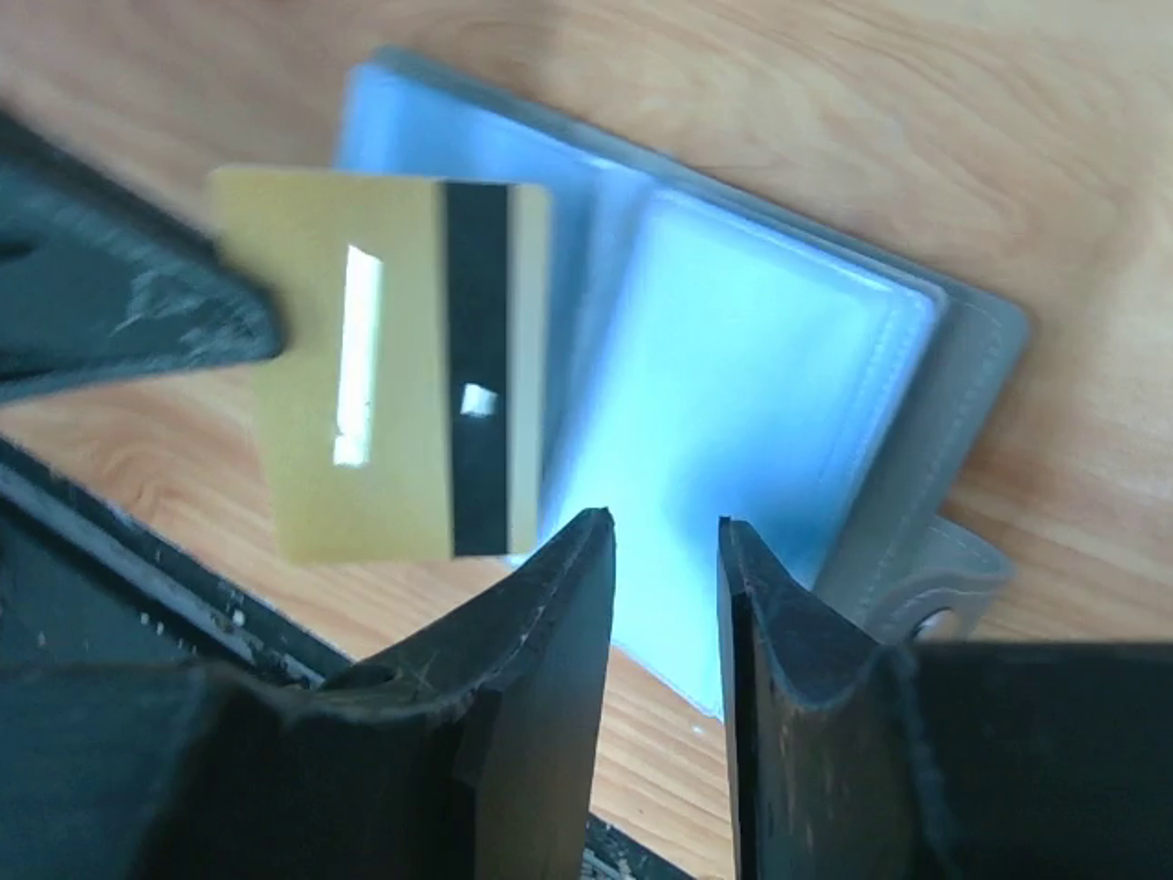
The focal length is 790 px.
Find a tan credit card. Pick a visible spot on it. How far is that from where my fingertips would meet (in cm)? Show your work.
Where the fingertips would meet: pixel (662, 531), depth: about 14.9 cm
Tan credit card: pixel (383, 367), depth: about 14.8 cm
Ahead = object depth - fingertip depth = 14.8 - 14.9 = -0.1 cm
Right of the fingertips: about -5.2 cm
Down from the fingertips: about -3.1 cm
Distance = sqrt(ahead^2 + right^2 + down^2) = sqrt((-0.1)^2 + (-5.2)^2 + (-3.1)^2) = 6.1 cm
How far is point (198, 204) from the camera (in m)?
0.224
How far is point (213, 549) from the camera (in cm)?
25.0
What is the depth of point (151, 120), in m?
0.227
